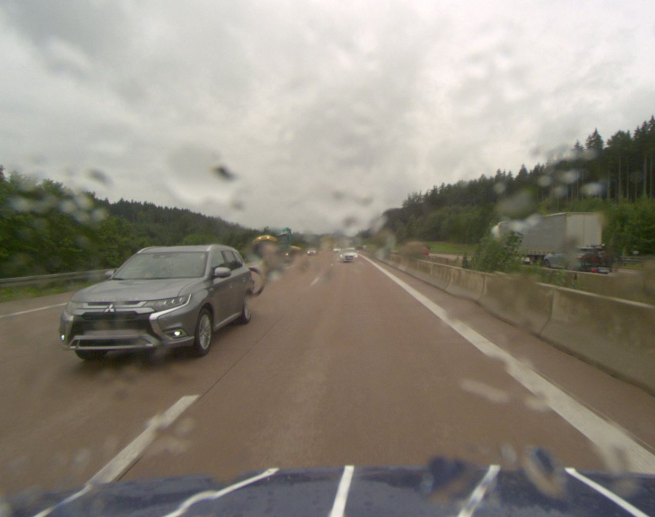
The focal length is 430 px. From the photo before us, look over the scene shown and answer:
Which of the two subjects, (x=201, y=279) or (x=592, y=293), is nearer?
(x=201, y=279)

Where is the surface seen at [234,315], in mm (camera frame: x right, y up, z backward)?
(-1705, -1060, -8178)

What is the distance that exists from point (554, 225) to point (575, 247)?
3423mm

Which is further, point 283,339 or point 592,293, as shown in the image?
point 592,293

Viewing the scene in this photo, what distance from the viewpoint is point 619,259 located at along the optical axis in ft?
58.0

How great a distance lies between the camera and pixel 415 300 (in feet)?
41.2

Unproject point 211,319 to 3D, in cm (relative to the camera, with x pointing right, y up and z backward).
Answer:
(-174, -92, -672)

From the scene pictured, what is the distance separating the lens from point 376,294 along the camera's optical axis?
14.2 meters

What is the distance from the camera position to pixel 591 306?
903 cm

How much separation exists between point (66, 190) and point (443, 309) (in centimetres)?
6478

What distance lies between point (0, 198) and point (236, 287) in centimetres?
5359

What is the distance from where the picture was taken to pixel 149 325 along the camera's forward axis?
5799mm

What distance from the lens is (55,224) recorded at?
59725 millimetres

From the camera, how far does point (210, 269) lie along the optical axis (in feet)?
23.7

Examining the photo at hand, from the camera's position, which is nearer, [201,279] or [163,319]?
[163,319]

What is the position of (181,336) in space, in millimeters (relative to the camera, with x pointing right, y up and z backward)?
(-1909, -1026, -5839)

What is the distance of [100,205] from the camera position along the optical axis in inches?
2711

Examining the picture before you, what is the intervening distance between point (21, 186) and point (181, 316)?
61204 mm

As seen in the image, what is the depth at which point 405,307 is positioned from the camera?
11200 millimetres

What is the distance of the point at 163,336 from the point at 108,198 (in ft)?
248

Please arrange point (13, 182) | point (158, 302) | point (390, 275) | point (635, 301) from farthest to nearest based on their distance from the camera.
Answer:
1. point (13, 182)
2. point (390, 275)
3. point (635, 301)
4. point (158, 302)

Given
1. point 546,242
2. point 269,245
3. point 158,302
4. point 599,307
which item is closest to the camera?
point 158,302

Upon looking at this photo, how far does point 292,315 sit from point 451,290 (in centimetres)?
512
